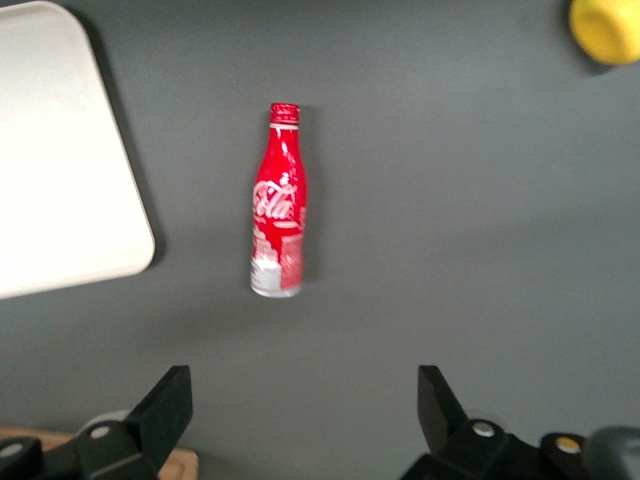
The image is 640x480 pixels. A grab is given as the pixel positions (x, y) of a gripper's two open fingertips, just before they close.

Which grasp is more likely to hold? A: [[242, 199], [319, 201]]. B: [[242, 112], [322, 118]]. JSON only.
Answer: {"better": "A", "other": "off_balance"}

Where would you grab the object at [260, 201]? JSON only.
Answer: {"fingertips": [[245, 197], [317, 203]]}

